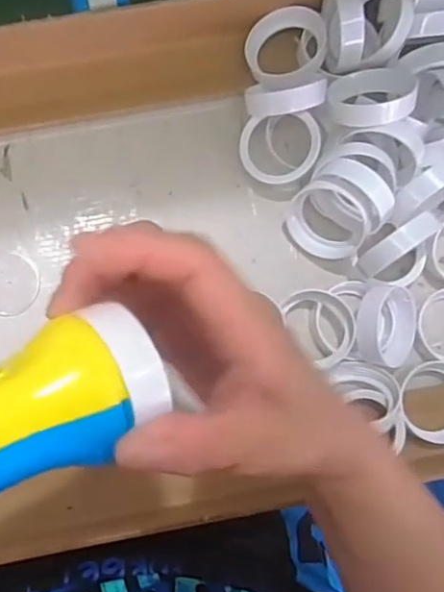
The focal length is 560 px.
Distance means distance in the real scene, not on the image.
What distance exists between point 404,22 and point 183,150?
16.0cm

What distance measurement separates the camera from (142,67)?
1.306ft

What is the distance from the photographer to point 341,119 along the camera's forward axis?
39.8cm

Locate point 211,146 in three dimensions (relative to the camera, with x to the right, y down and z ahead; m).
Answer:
(-0.010, -0.104, 0.405)

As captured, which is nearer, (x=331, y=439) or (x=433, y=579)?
(x=331, y=439)

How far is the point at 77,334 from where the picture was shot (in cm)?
17.7

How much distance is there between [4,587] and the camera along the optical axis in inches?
14.65

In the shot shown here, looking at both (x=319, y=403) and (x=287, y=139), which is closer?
(x=319, y=403)

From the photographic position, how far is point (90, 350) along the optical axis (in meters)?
0.174

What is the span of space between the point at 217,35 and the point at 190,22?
0.022 metres

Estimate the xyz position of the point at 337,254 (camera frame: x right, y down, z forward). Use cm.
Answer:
(7.6, -2.8, 41.0)

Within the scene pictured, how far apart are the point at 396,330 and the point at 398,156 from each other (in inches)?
4.77

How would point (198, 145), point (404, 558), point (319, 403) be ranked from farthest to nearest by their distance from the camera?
1. point (198, 145)
2. point (404, 558)
3. point (319, 403)

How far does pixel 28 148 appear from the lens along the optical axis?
1.284 ft

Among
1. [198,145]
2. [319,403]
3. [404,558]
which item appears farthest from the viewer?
[198,145]

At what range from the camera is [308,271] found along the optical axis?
420mm

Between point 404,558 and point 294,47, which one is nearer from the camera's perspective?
point 404,558

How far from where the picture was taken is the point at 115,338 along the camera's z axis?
0.178 metres

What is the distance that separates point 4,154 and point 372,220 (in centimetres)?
25.6

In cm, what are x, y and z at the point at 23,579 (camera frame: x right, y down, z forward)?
(-14.1, 20.1, 37.4)

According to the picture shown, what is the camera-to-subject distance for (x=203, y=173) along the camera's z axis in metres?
0.408

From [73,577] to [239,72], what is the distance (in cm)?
37.3

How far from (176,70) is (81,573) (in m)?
0.359
